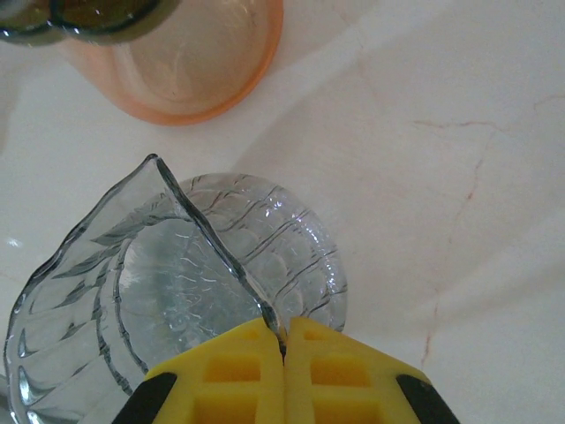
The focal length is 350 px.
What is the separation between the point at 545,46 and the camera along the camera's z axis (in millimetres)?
158

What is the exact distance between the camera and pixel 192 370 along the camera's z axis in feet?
0.21

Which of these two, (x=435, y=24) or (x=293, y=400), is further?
(x=435, y=24)

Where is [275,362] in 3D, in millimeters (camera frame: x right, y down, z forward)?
(-1, 29, 68)

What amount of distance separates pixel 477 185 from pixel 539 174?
28mm

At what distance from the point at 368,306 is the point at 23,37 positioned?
16.7 cm

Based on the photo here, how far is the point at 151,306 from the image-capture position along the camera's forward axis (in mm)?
149

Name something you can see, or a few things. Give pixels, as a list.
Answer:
- clear ribbed glass vessel (177, 292)

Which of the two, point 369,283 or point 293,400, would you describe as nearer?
point 293,400

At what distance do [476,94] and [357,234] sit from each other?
0.09m

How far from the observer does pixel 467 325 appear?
16.4 centimetres

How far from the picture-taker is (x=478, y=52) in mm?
162

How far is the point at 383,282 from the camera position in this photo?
169 millimetres

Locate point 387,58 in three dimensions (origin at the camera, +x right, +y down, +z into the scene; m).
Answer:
(0.052, -0.075, 0.168)

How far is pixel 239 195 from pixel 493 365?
0.477 ft

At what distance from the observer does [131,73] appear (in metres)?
0.18

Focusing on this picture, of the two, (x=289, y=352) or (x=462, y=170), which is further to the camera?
(x=462, y=170)

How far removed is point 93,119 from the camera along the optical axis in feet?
0.62
